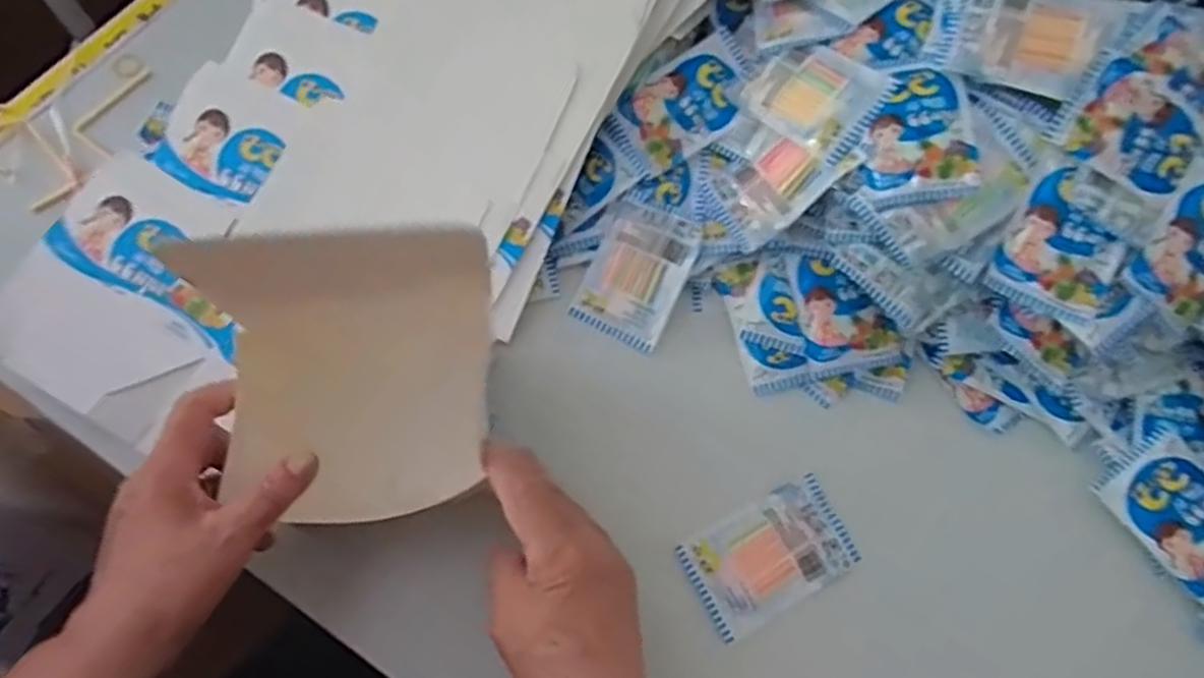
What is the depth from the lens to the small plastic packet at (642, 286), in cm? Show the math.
Edge pixels: (666, 212), (609, 336)
Physical size parallel to the image plane ≈ 9.5 cm
Size in the image = √((666 - 609)² + (336 - 212)²) = 136 px
Focal length ≈ 740 px
Depth = focal length × physical size / size in the image = 740 × 9.5 / 136 = 51.7 cm
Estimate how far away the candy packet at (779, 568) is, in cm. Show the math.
Edge pixels: (699, 598), (838, 517)
Physical size parallel to the image plane ≈ 10.0 cm
Size in the image = √((838 - 699)² + (598 - 517)²) = 161 px
Depth = focal length × physical size / size in the image = 740 × 10.0 / 161 = 46.0 cm
